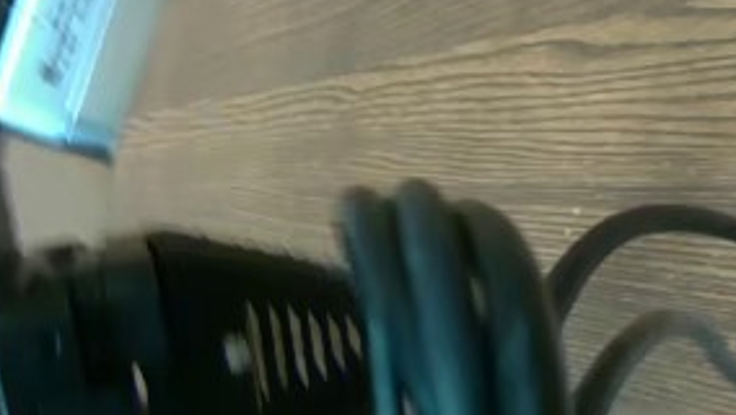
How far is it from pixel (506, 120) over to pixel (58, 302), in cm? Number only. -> 28.4
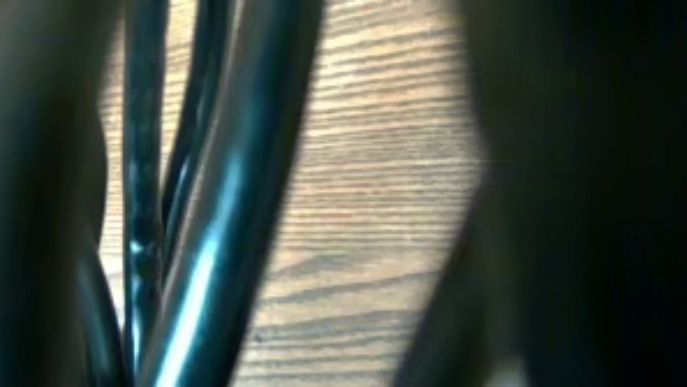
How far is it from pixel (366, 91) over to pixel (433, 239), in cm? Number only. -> 5.5
